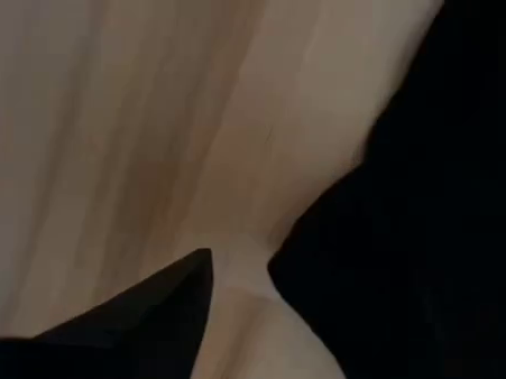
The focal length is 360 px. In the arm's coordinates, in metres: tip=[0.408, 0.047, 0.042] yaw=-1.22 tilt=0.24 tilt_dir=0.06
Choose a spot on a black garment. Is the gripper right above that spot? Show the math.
Black garment: pixel (505, 201)
Going straight down, the gripper lands at: (307, 246)
Offset right in the image ~ 0.072 m
Offset up in the image ~ 0.017 m
Image right, in the arm's axes = (cos(yaw), sin(yaw)) = (cos(-1.22), sin(-1.22)) = (0.344, -0.939)
Image up, in the arm's axes = (-sin(yaw), cos(yaw)) = (0.939, 0.344)
Move = offset right * image right + offset up * image up = 0.072 * (0.344, -0.939) + 0.017 * (0.939, 0.344) = (0.041, -0.062) m
Goal = tip + move = (0.408, 0.047) + (0.041, -0.062) = (0.449, -0.015) m
Distance to move = sqrt(0.041**2 + (-0.062)**2) = 0.074 m
Lined up (within 0.02 m)? 0.074 >= 0.02, so no
